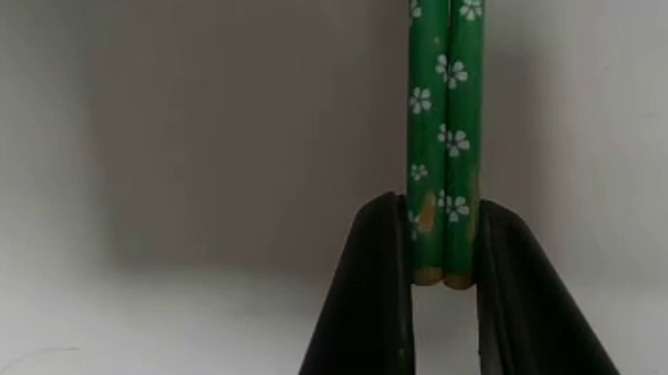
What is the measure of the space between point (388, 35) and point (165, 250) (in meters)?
0.071

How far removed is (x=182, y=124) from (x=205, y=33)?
0.021 m

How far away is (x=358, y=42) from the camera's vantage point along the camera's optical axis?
141 millimetres

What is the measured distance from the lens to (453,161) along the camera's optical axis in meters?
0.117

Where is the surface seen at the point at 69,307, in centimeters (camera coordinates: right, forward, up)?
(-6.0, 14.6, -2.8)

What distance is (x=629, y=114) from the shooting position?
0.144 meters

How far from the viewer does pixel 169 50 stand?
0.467 ft

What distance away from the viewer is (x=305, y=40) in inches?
5.60

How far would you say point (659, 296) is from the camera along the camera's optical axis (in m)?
0.152

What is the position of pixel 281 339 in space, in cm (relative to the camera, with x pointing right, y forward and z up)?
(-1.3, 15.2, -3.8)

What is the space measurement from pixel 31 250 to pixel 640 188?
14.4 centimetres

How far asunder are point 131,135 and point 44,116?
0.70 inches

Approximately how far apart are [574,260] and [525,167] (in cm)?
2.8

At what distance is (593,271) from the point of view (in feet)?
0.492

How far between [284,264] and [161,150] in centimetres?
3.8

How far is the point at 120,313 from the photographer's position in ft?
0.488

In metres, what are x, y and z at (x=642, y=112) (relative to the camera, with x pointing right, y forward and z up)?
(0.074, 0.144, 0.018)

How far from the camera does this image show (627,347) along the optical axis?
0.500 feet
